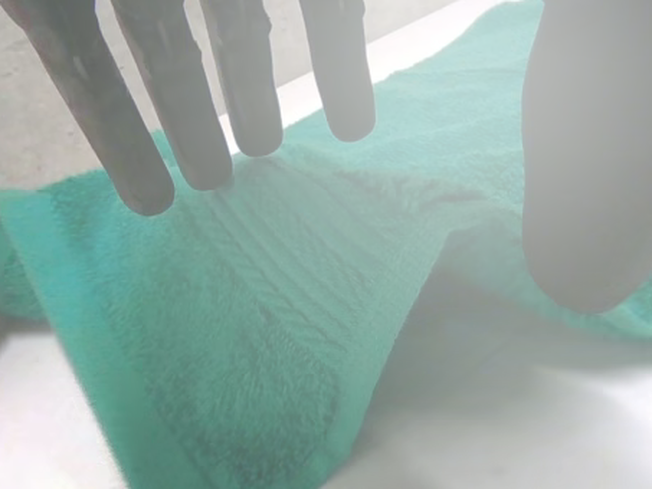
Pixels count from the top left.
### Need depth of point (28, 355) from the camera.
~10 inches

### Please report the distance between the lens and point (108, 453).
~7 inches

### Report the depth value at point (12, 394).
~9 inches

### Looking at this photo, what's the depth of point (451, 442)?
~5 inches

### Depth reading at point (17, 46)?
~21 inches

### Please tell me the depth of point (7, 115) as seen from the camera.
~22 inches

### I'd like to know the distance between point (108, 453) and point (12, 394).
~3 inches

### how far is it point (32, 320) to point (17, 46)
~15 inches

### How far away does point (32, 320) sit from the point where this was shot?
~11 inches

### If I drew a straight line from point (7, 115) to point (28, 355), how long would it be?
~16 inches

